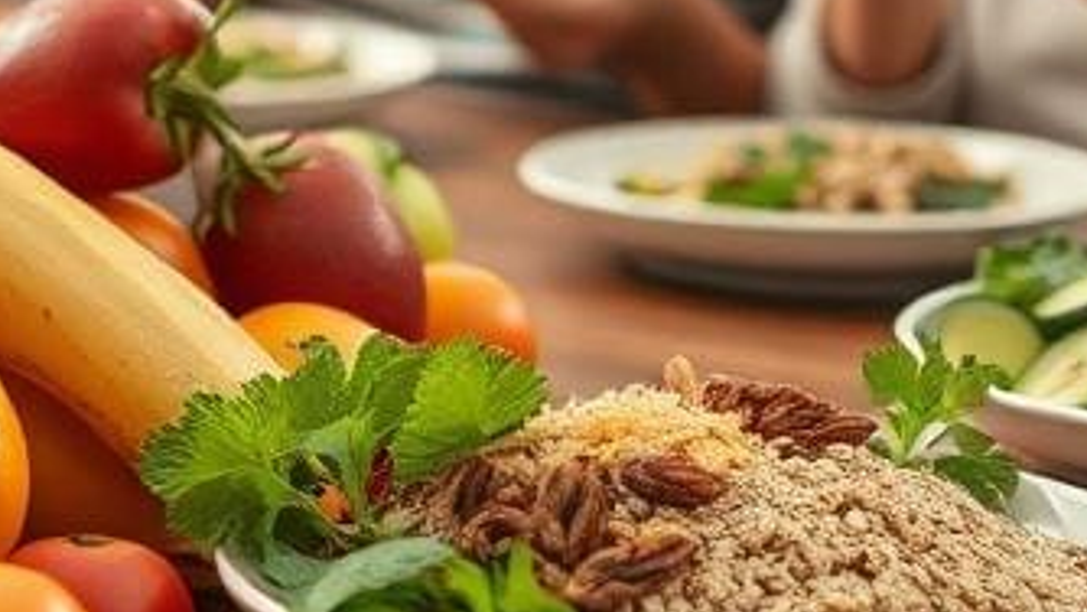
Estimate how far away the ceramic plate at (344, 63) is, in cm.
190.5
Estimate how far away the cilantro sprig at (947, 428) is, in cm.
104.1
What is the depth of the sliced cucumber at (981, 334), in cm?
128.4
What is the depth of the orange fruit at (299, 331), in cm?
109.1
